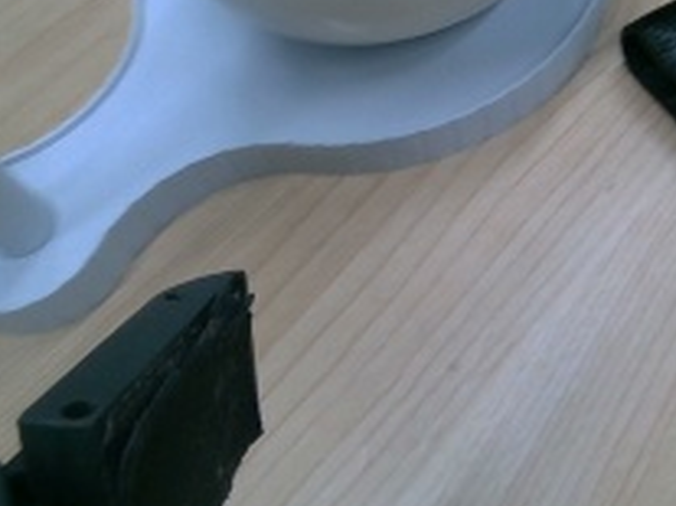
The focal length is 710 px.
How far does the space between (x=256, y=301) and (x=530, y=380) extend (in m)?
0.082

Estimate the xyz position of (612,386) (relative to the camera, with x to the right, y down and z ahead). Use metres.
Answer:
(0.070, 0.034, 0.173)

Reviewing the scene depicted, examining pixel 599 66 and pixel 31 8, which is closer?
pixel 599 66

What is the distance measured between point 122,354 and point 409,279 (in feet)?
0.428

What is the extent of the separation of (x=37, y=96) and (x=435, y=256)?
163 millimetres

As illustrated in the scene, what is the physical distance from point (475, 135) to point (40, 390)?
0.147 meters

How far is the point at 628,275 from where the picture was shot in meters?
0.185

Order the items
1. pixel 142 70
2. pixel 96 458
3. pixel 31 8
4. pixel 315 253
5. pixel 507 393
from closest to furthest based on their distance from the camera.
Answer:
pixel 96 458 → pixel 507 393 → pixel 315 253 → pixel 142 70 → pixel 31 8

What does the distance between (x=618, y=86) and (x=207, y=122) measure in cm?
13.0

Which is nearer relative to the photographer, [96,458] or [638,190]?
[96,458]

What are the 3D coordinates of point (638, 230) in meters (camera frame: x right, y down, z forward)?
(0.085, -0.007, 0.191)

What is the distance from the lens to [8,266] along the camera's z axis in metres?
0.225

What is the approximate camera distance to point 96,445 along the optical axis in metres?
0.068

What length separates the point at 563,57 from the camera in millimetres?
211

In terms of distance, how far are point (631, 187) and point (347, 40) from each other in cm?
9.2

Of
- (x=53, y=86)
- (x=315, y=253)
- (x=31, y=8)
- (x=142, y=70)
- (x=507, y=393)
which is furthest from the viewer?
(x=31, y=8)

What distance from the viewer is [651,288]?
182 millimetres

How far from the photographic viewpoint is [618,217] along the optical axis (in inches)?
7.64

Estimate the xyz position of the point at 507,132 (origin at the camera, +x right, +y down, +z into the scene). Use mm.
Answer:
(53, -38, 217)

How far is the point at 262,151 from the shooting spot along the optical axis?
22.5 centimetres

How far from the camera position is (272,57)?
239 mm

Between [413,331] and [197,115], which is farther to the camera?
[197,115]

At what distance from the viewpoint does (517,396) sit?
0.586ft
